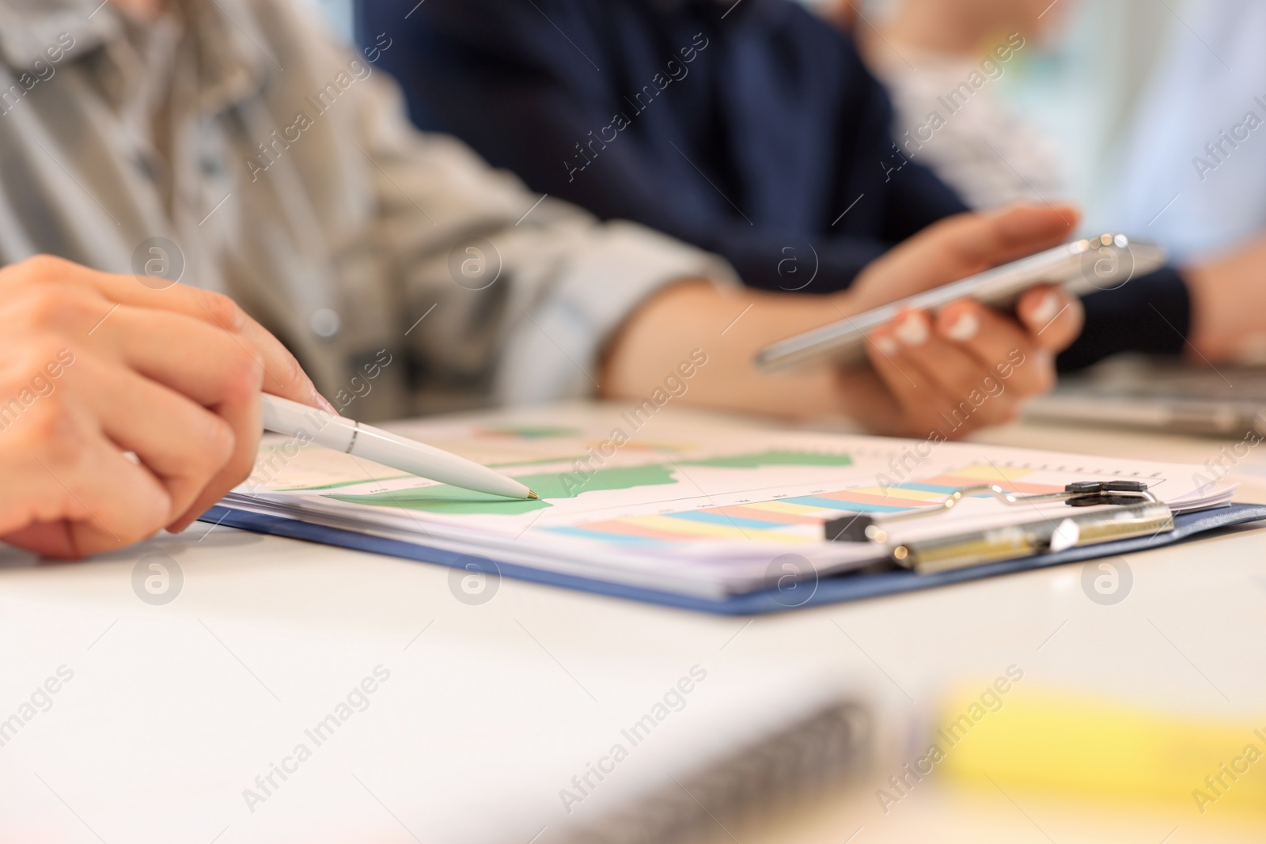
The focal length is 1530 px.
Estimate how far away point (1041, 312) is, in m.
0.597
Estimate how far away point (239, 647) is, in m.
0.353
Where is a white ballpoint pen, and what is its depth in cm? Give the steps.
Position in the image: (385, 447)
Edge pixels: (263, 409), (537, 497)
Size in the image = √((537 - 263)² + (497 - 409)²) = 288 px
True size ≈ 8.0 cm
Depth = focal length × true size / size in the image = 1530 × 8.0 / 288 = 42.5 cm
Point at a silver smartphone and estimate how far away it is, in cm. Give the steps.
Position in the image: (980, 287)
Edge pixels: (756, 360), (1162, 249)
Size in the image = √((1162 - 756)² + (360 - 249)²) = 421 px
True size ≈ 15.7 cm
Depth = focal length × true size / size in the image = 1530 × 15.7 / 421 = 57.1 cm
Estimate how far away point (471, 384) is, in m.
0.850
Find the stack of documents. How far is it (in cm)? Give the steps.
Position in the image: (677, 496)
Edge pixels: (221, 504), (1232, 489)
Size in the image = √((1232 - 221)² + (504 - 489)²) = 1011 px
True size ≈ 29.5 cm
Depth = focal length × true size / size in the image = 1530 × 29.5 / 1011 = 44.6 cm
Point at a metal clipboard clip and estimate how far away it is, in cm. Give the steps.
Position in the image: (1016, 537)
Edge pixels: (828, 539), (1170, 512)
Size in the image = √((1170 - 828)² + (539 - 512)²) = 343 px
True size ≈ 8.8 cm
Depth = focal length × true size / size in the image = 1530 × 8.8 / 343 = 39.3 cm
